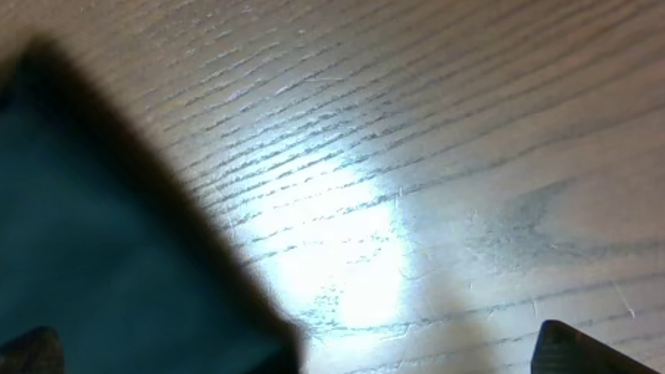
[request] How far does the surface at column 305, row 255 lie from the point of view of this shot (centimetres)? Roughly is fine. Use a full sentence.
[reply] The surface at column 305, row 255 appears at a camera distance of 21 cm.
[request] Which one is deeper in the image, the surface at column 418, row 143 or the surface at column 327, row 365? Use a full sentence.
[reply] Looking at the surface at column 327, row 365 and the surface at column 418, row 143, the one further back is the surface at column 327, row 365.
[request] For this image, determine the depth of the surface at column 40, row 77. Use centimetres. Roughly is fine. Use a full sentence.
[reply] By my estimate, the surface at column 40, row 77 is 18 cm from the camera.
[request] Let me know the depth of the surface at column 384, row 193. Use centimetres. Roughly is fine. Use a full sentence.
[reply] The surface at column 384, row 193 is at a depth of 19 cm.
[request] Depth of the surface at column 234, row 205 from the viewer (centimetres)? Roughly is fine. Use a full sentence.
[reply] Along the camera's viewing axis, the surface at column 234, row 205 is 20 cm out.
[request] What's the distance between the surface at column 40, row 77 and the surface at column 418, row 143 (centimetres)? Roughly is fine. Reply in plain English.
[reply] Straight-line distance, the surface at column 40, row 77 to the surface at column 418, row 143: 15 cm.
